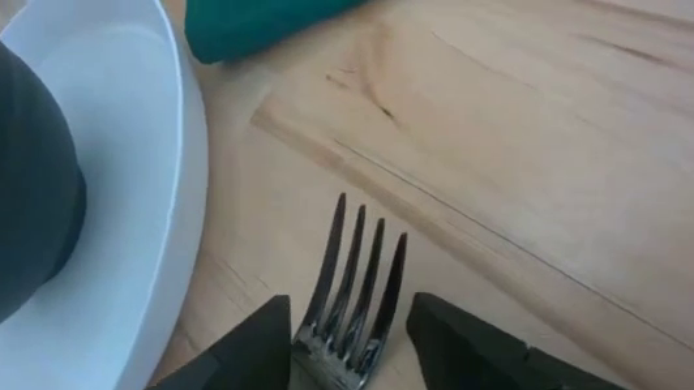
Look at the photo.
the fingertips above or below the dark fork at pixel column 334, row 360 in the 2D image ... above
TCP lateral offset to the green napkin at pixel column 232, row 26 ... left 4.0 cm
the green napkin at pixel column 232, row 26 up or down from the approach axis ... up
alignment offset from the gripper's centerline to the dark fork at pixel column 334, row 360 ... left 0.5 cm / down 1.5 cm
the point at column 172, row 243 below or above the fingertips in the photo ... above
